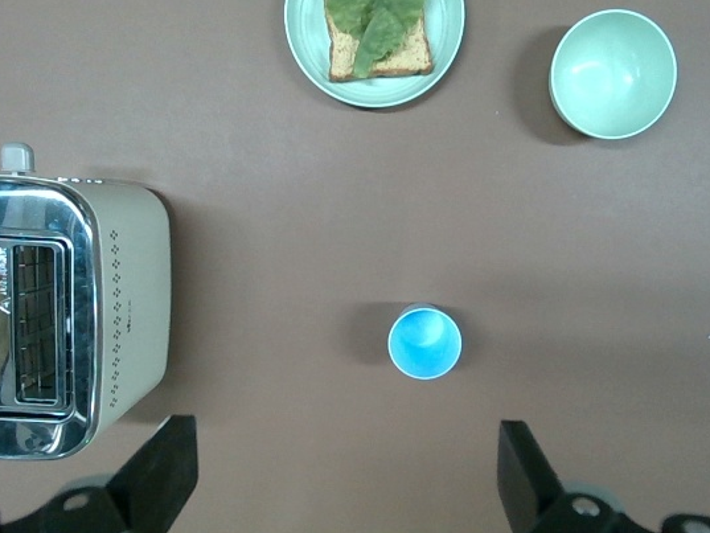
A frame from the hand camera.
[request] What's the camera depth reading for the surface at 378,311? Answer in a sentence.
[reply] Relative to the camera, the surface at 378,311 sits at a depth of 62.3cm.
[request] Kindly provide the distance between the surface at 446,151 and the surface at 292,340. Answer in a sentence.
[reply] The straight-line distance between the surface at 446,151 and the surface at 292,340 is 29.2cm.
[request] I want to know how far the surface at 292,340 is from the camera. Answer in a sentence.
[reply] Measured from the camera, the surface at 292,340 is 63.2cm away.
[request] What is the Euclidean distance between the surface at 329,278 and the surface at 431,508? Answer in a sentence.
[reply] The straight-line distance between the surface at 329,278 and the surface at 431,508 is 32.2cm.
[request] dist the surface at 188,320 to the surface at 378,311? Answer in a sentence.
[reply] The real-world distance between the surface at 188,320 and the surface at 378,311 is approximately 23.2cm.
[request] From where this photo was taken, how far away is the surface at 329,278? Answer in a sentence.
[reply] In camera coordinates, the surface at 329,278 has a depth of 62.1cm.
[request] What's the distance to the surface at 431,508 from the camera position? Answer in a sentence.
[reply] The distance between the camera and the surface at 431,508 comes out to 65.3cm.
[request] distance from camera to the surface at 663,212? Answer in a sentence.
[reply] The camera sees the surface at 663,212 at a depth of 59.3cm.
